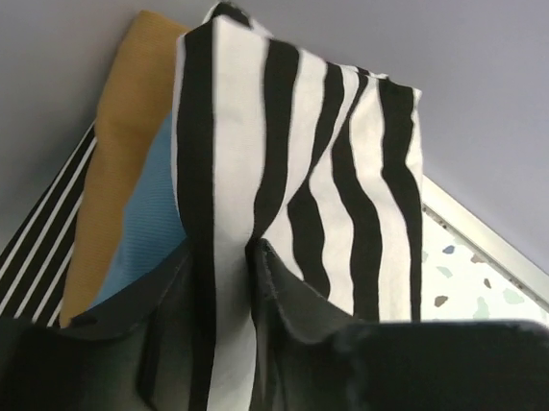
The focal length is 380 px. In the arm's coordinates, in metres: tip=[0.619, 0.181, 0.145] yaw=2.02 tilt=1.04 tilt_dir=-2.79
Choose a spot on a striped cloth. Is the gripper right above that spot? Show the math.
Striped cloth: at (22, 286)
Where the gripper would land: (226, 245)
Error right in the picture ≈ -0.108 m
Error up in the picture ≈ -0.022 m
Picture right, in the arm's axes = (cos(yaw), sin(yaw)) = (cos(2.02), sin(2.02)) = (-0.434, 0.901)
Picture up, in the arm's axes = (-sin(yaw), cos(yaw)) = (-0.901, -0.434)
Move = error right × picture right + error up × picture up = -0.108 × (-0.434, 0.901) + (-0.022) × (-0.901, -0.434) = (0.067, -0.088) m
New position = tip + move = (0.619, 0.181) + (0.067, -0.088) = (0.686, 0.093) m
Length of the move = √(0.067² + (-0.088)²) = 0.111 m
Lined up (within 0.02 m)? 0.111 ≥ 0.02, so no
